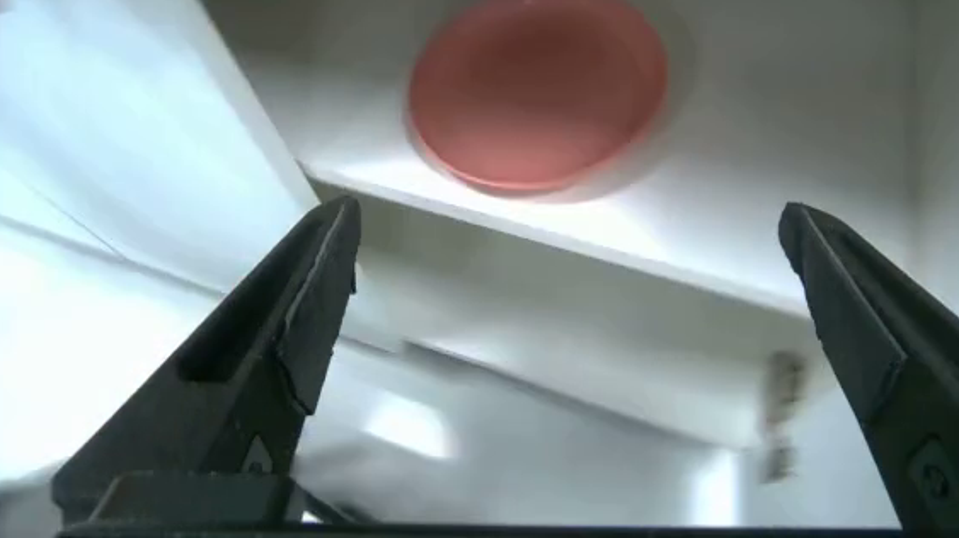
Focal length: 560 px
| the pink bowl width, estimated (inches) | 6.7 |
| the pink bowl z-depth (inches) | 15.2 |
